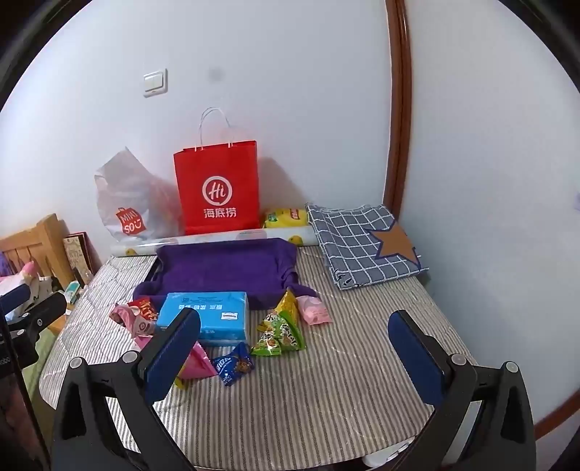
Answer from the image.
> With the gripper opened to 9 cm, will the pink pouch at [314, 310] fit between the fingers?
Yes.
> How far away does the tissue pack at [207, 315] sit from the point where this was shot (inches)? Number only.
12.7
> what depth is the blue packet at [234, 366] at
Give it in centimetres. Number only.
29.1
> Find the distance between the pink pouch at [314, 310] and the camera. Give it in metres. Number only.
0.387
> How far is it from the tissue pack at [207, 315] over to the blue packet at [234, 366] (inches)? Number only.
3.6
